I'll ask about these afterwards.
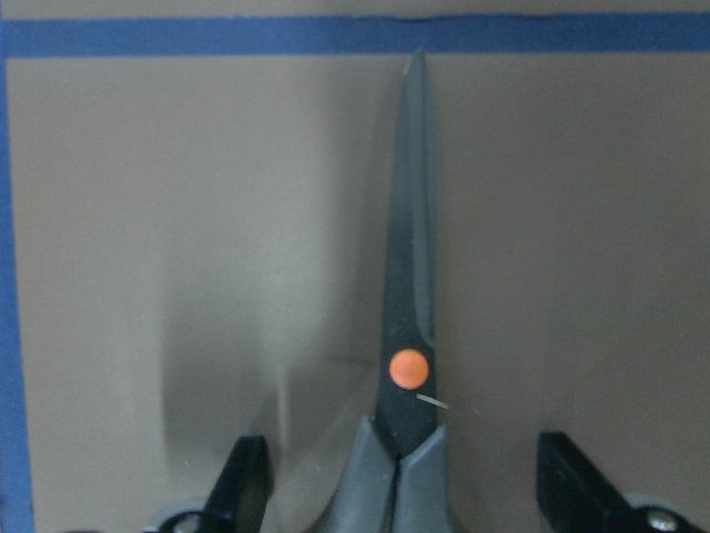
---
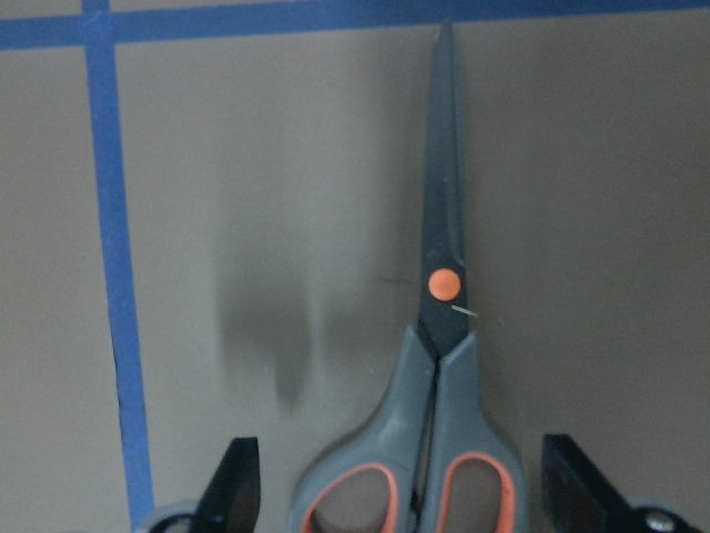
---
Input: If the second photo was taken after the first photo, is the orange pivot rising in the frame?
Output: yes
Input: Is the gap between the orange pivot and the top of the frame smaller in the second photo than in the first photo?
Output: yes
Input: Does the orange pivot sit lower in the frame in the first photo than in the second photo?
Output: yes
